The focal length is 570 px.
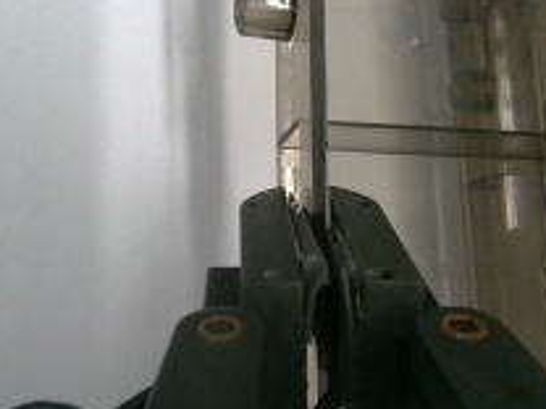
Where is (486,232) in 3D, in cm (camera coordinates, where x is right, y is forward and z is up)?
(6.3, 16.9, -0.8)

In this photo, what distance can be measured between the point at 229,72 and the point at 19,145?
2.37 inches

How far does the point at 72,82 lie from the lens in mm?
152

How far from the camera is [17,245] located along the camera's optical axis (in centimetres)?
14.3

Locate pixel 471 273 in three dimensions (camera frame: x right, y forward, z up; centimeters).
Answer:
(5.7, 16.7, -2.0)

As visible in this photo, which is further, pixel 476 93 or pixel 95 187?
pixel 476 93

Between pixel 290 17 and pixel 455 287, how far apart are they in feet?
0.345

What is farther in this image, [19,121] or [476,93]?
[476,93]

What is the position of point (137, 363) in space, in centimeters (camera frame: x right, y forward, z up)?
(-3.5, 14.5, -4.1)

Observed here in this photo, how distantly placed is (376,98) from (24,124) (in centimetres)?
9.9

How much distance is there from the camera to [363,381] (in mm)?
75

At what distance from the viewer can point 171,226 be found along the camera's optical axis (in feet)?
0.500

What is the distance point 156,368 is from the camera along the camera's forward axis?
0.479 feet

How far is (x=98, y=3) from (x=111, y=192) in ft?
0.175

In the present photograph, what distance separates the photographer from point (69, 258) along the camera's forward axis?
5.71 inches

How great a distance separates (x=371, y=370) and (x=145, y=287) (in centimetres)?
8.7

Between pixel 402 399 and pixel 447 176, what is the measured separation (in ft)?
0.349

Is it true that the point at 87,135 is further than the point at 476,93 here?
No

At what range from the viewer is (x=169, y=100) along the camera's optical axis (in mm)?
157

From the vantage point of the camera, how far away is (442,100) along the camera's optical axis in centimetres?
17.3

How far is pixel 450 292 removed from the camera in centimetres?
16.5
